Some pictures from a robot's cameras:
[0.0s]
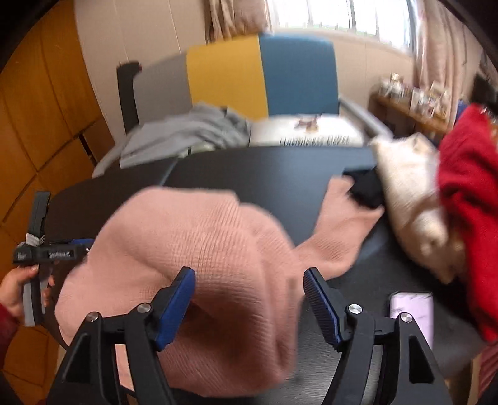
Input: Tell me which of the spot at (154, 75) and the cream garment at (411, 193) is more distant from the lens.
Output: spot at (154, 75)
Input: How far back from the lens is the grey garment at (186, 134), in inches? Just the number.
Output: 29.3
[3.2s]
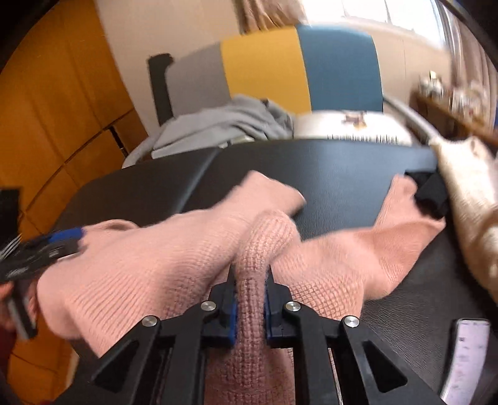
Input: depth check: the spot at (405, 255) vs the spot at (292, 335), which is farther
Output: spot at (405, 255)
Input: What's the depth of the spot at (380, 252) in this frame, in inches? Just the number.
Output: 6.5
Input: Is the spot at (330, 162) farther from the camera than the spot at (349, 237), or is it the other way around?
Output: spot at (330, 162)
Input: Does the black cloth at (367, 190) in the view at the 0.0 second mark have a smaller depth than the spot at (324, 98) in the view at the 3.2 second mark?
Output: Yes
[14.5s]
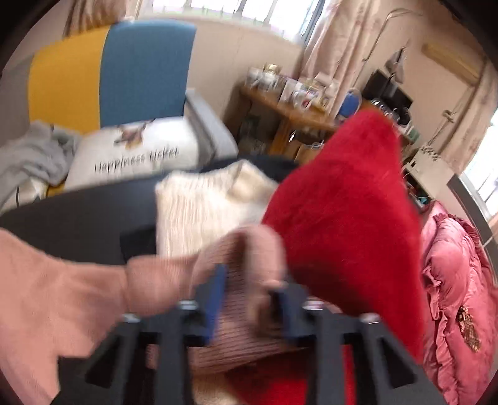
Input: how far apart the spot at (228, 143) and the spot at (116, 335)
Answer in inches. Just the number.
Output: 21.3
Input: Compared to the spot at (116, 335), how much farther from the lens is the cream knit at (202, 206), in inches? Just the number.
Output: 7.5
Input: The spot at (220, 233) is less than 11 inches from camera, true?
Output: Yes
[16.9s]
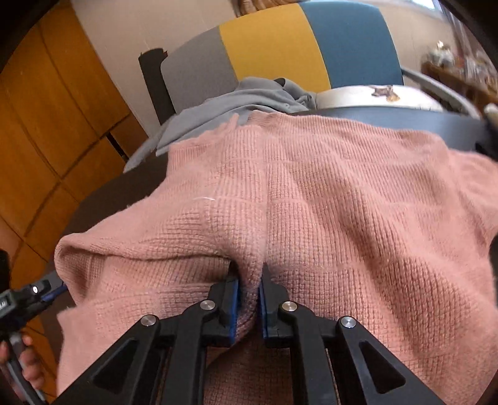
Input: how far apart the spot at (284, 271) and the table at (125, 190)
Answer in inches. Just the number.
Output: 17.6
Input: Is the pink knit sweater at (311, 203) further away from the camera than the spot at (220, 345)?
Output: Yes
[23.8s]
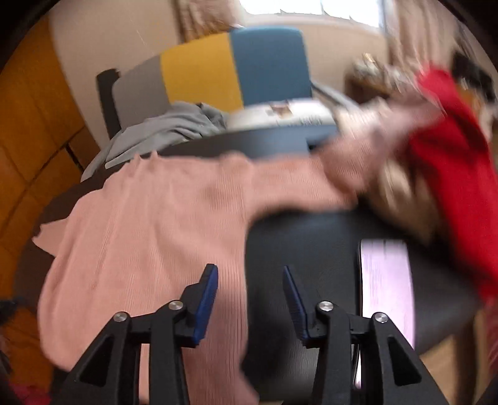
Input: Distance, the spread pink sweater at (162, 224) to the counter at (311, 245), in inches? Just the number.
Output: 9.1
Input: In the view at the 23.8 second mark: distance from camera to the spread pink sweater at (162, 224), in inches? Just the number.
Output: 11.8
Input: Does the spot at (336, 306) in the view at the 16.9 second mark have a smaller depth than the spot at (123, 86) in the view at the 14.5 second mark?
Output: Yes
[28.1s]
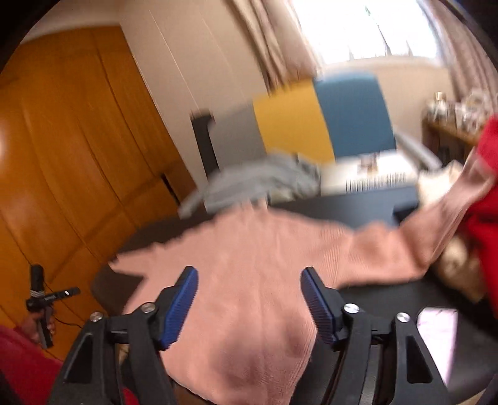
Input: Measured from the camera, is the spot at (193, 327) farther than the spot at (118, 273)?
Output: No
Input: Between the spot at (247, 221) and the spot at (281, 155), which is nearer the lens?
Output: spot at (247, 221)
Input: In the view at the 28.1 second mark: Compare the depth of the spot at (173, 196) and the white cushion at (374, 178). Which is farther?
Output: spot at (173, 196)
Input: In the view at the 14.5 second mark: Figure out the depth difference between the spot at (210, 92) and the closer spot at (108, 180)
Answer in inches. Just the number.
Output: 21.0
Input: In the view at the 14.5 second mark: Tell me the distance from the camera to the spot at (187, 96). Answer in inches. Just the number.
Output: 27.6
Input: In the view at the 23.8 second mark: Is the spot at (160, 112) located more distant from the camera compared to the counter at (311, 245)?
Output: Yes
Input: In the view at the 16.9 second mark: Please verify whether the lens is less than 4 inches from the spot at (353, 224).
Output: No
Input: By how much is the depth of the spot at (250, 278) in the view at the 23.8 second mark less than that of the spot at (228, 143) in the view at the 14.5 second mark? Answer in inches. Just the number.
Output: 12.1
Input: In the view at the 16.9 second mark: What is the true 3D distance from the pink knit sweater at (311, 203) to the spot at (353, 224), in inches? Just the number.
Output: 1.8
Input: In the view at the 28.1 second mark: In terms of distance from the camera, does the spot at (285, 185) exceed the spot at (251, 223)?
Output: Yes
